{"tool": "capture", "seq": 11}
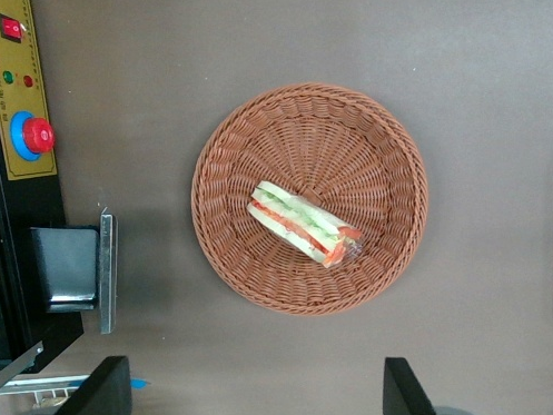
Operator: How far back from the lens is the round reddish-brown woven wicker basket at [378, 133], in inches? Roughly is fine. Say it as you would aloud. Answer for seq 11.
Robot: twenty-one inches
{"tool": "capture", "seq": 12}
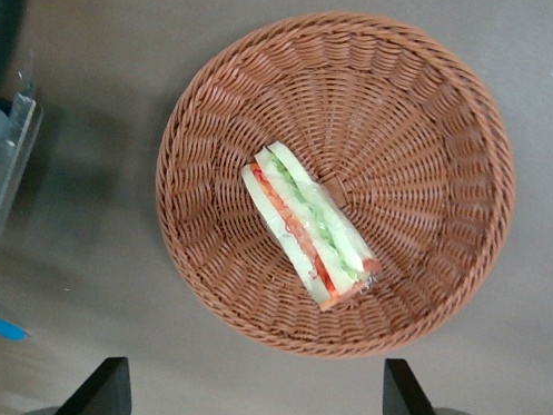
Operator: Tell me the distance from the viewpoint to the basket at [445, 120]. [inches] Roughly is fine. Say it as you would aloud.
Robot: fourteen inches
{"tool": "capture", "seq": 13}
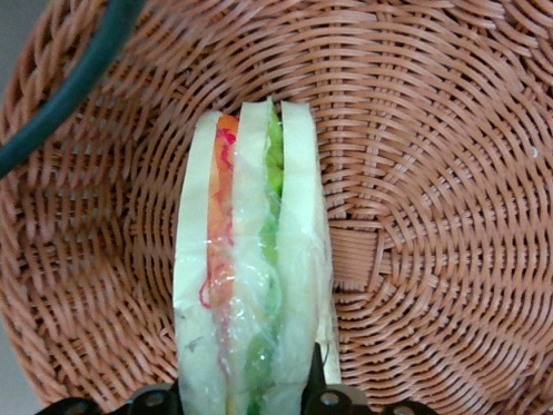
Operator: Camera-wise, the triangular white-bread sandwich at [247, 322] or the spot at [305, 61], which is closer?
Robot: the triangular white-bread sandwich at [247, 322]
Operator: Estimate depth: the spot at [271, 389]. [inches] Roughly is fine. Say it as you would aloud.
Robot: five inches
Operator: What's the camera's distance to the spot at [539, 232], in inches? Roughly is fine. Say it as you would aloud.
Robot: seven inches
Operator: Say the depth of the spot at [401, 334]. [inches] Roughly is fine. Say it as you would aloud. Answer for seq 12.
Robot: fifteen inches
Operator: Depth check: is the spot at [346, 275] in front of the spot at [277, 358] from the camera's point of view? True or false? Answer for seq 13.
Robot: false
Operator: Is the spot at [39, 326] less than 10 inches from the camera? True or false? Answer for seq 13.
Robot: true
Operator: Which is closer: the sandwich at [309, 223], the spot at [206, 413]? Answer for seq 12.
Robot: the sandwich at [309, 223]
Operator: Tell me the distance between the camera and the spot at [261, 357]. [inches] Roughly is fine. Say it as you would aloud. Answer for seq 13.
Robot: five inches
